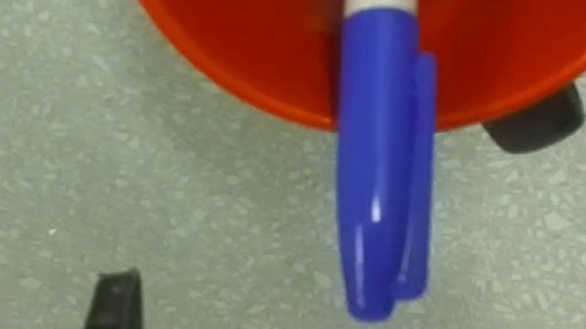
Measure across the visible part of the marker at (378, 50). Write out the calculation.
Actual span ≈ 1.3 cm
Edge pixels: (342, 49), (419, 52)
Span in the image = √((419 − 342)² + (52 − 49)²) = 77 px
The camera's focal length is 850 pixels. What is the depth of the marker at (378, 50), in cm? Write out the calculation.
Depth = focal length × actual span ÷ span in the image = 850 × 1.3 ÷ 77 = 14.4 cm
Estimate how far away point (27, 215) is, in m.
0.292
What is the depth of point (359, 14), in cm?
14.2
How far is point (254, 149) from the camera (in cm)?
26.0
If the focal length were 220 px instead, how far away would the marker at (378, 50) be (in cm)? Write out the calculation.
Depth = focal length × actual span ÷ span in the image = 220 × 1.3 ÷ 77 = 3.7 cm
